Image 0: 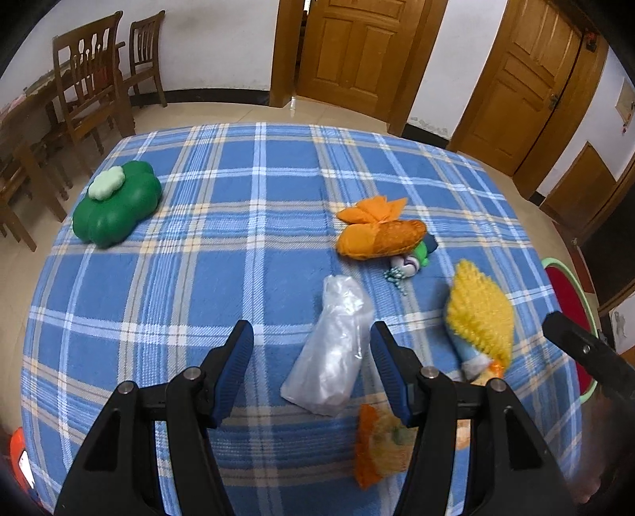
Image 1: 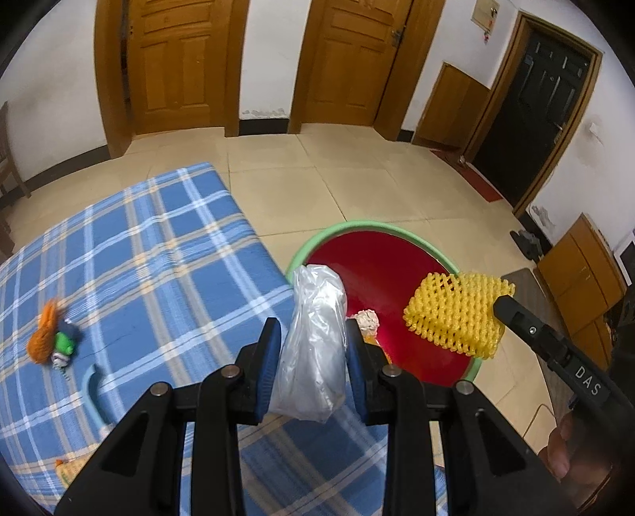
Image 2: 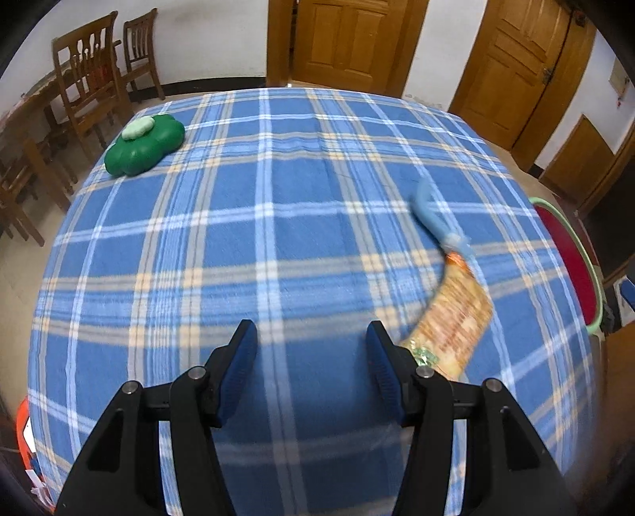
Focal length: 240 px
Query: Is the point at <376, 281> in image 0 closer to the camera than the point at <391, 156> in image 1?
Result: yes
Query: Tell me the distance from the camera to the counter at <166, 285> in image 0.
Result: 5.6 inches
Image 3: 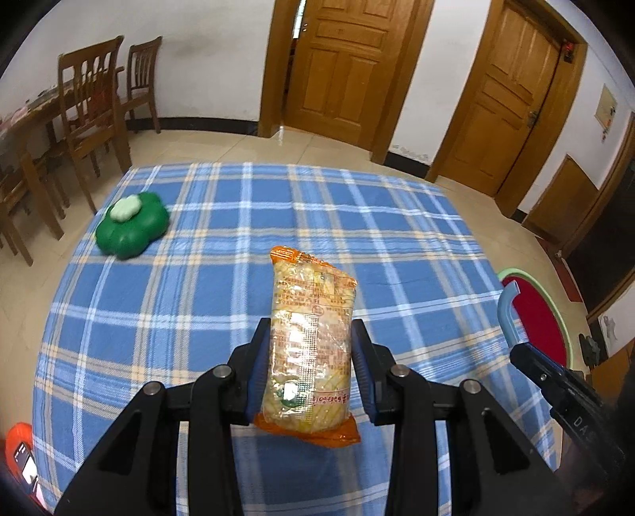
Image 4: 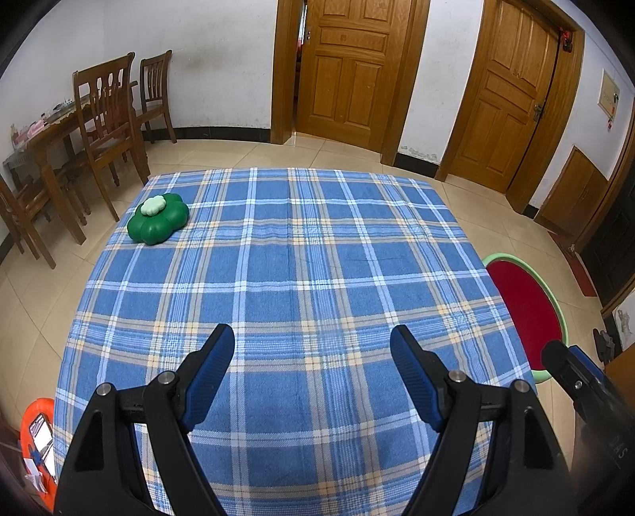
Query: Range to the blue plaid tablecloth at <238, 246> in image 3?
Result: 9.4 inches
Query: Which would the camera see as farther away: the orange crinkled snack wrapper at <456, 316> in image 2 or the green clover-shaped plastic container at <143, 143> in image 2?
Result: the green clover-shaped plastic container
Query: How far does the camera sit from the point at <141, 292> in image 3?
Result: 7.2 inches
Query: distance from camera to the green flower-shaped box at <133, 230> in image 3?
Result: 7.8 inches
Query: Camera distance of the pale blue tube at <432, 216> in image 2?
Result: 6.7 inches
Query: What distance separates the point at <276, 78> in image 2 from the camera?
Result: 55.8 inches
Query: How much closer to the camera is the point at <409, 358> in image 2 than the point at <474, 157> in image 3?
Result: 62.0 inches
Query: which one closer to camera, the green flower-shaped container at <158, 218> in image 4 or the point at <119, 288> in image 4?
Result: the point at <119, 288> in image 4
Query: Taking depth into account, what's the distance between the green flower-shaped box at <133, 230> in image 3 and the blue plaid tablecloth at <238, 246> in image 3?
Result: 4.6 inches
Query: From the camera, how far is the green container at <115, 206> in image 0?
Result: 5.6 inches
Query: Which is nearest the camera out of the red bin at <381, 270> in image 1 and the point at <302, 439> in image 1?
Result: the point at <302, 439> in image 1
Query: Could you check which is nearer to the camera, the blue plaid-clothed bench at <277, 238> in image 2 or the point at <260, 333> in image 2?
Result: the point at <260, 333> in image 2
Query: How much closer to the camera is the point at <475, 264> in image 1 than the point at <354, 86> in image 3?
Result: 14.3 inches
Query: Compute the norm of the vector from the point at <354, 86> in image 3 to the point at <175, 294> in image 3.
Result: 76.2 inches
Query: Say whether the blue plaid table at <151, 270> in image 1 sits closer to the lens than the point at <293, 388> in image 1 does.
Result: no
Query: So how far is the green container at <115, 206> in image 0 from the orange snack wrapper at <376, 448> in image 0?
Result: 9.4 inches
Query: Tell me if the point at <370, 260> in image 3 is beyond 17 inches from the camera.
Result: no
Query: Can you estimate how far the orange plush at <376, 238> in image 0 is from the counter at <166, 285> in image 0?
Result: 5.5 inches
